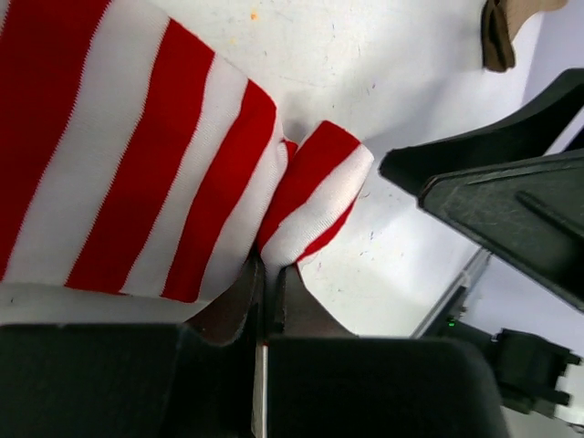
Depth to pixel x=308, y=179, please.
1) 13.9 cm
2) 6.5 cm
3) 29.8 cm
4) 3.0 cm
1) 13.9 cm
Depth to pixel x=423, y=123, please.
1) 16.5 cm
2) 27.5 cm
2) 27.5 cm
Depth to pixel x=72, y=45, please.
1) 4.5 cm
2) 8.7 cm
2) 8.7 cm
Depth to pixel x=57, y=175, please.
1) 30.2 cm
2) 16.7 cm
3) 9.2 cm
3) 9.2 cm
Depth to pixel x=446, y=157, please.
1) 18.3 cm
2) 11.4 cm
1) 18.3 cm
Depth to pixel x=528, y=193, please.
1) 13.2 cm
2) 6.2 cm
1) 13.2 cm
